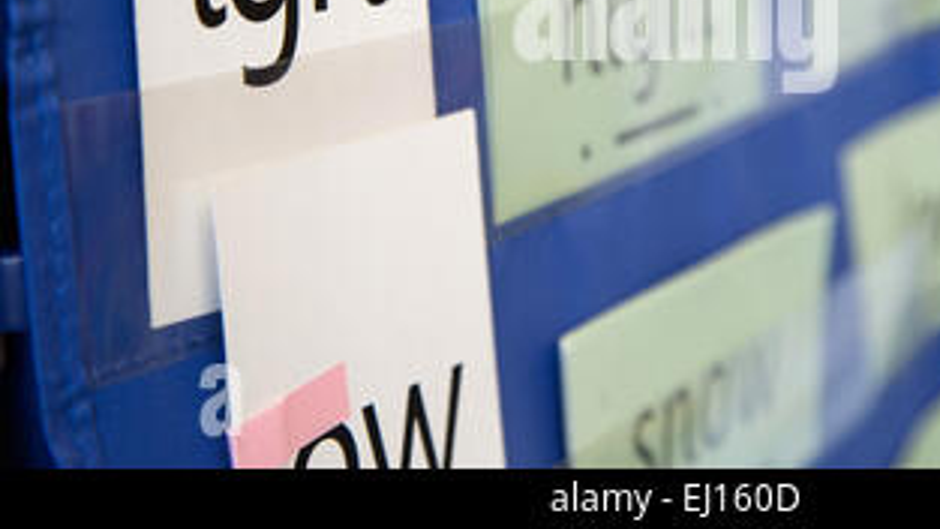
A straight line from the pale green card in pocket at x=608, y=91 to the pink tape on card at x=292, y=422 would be 15.7 cm long.
